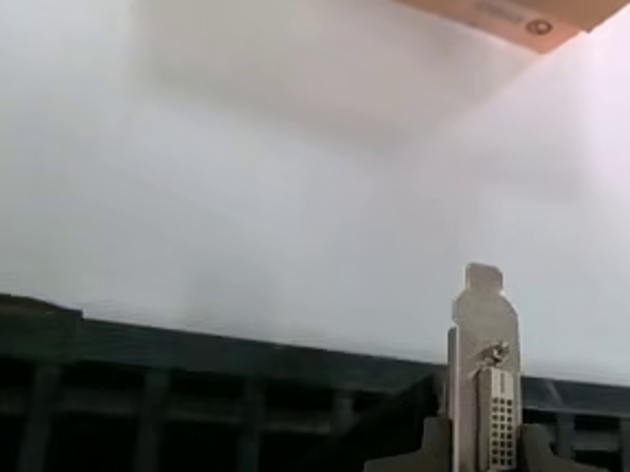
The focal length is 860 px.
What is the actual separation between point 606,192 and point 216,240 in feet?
0.990

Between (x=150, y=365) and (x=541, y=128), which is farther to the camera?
(x=541, y=128)

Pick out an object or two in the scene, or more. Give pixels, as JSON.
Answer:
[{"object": "bracket", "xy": [486, 369]}]

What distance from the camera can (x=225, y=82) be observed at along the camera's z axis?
20.94 inches

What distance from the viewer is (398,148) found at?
56.7cm

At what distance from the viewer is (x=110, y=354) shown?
0.313 metres

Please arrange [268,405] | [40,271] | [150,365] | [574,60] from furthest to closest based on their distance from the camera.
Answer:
1. [574,60]
2. [40,271]
3. [268,405]
4. [150,365]

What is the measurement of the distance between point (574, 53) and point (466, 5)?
0.388 feet

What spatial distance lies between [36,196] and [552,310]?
0.333 m

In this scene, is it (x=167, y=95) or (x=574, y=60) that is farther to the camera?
(x=574, y=60)

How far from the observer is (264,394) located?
35.1 centimetres

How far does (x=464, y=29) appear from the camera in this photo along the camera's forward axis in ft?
2.010

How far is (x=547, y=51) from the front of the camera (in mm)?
638

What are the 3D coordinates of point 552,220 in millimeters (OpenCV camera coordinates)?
(168, -10, 600)

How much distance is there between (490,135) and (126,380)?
351mm

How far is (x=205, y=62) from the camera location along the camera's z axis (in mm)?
529

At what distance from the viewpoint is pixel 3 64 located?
19.11 inches

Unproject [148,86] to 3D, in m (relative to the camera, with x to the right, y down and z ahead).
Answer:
(-0.096, -0.088, 0.512)
